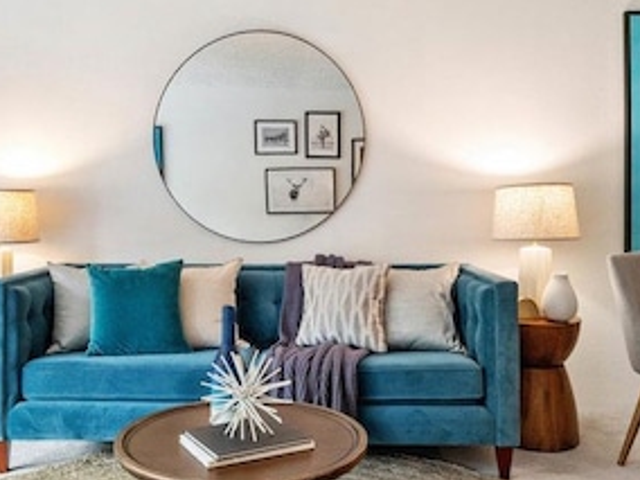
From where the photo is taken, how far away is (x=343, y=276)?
316 cm

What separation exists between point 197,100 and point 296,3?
77 cm

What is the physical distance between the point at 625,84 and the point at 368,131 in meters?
1.40

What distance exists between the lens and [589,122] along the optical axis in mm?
3701

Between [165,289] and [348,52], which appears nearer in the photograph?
[165,289]

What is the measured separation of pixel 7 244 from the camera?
3.49 m

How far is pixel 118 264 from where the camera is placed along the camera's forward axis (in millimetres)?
3559

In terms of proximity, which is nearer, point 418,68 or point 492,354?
point 492,354

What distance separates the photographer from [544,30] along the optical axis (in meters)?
3.67

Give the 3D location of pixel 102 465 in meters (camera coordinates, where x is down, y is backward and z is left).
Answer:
(0.95, -2.82, 0.92)

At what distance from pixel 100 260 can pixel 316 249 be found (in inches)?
47.7

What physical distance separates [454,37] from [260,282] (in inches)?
67.6

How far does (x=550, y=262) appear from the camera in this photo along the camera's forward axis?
3526 mm

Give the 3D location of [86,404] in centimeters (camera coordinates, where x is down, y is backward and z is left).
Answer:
(67, -274, 97)

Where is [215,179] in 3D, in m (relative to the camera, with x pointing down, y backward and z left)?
(-0.34, -3.65, 0.59)

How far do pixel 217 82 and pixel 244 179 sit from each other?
55 cm

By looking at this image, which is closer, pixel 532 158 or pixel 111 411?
pixel 111 411

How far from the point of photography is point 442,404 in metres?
2.77

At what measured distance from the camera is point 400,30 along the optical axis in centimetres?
366

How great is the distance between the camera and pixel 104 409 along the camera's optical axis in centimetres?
274

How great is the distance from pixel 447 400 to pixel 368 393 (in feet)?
1.04
